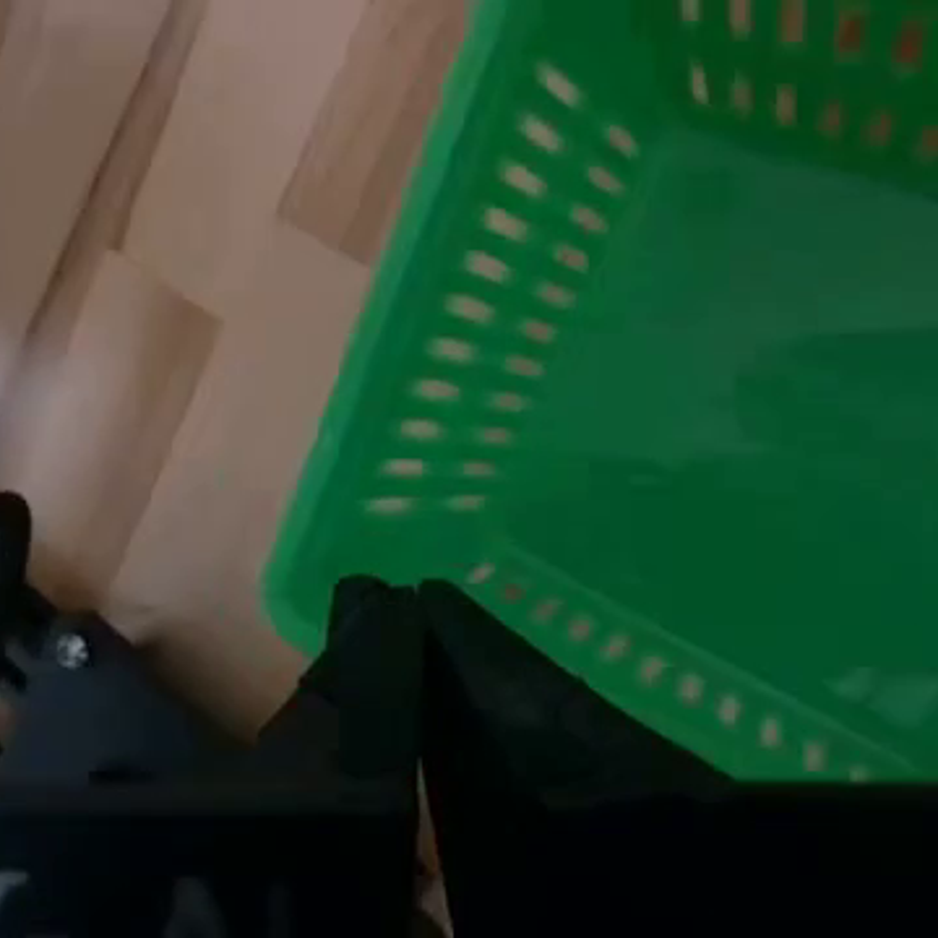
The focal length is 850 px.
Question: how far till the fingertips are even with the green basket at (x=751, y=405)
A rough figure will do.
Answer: Approx. 0.05 m.

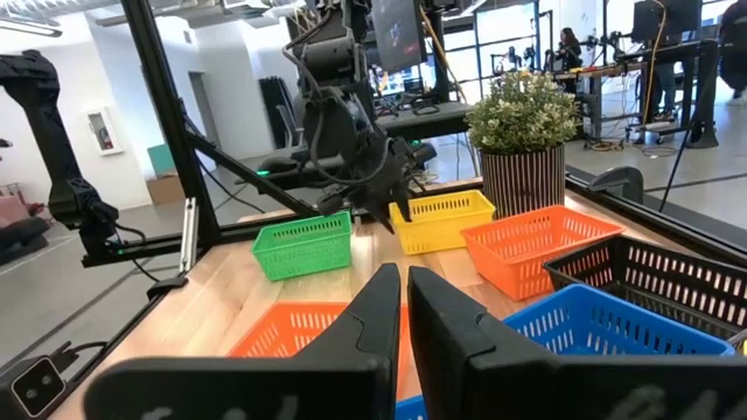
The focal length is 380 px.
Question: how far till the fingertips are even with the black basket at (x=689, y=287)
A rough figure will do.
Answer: Approx. 0.21 m.

